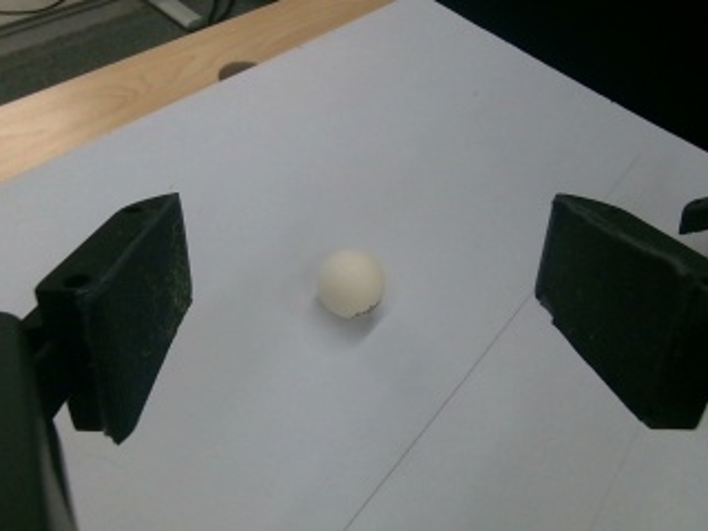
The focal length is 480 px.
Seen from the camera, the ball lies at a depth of 26.7 cm.
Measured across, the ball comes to 3.8 cm.
